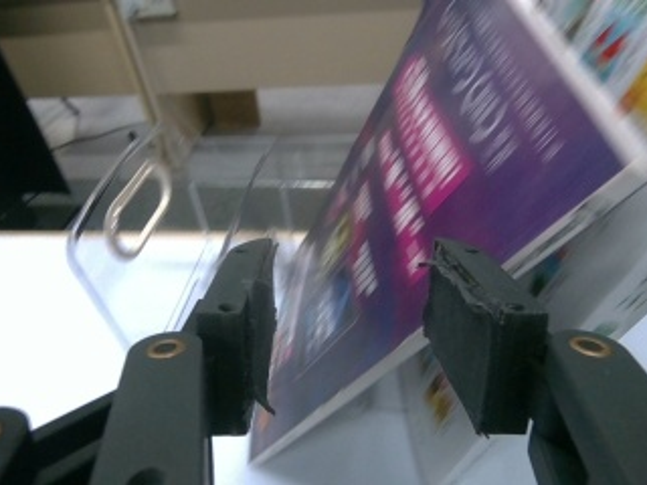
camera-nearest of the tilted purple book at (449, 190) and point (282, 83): The tilted purple book at (449, 190)
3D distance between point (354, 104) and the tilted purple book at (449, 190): 2.02 m
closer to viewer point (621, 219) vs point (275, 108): Point (621, 219)
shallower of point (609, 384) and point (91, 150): Point (609, 384)
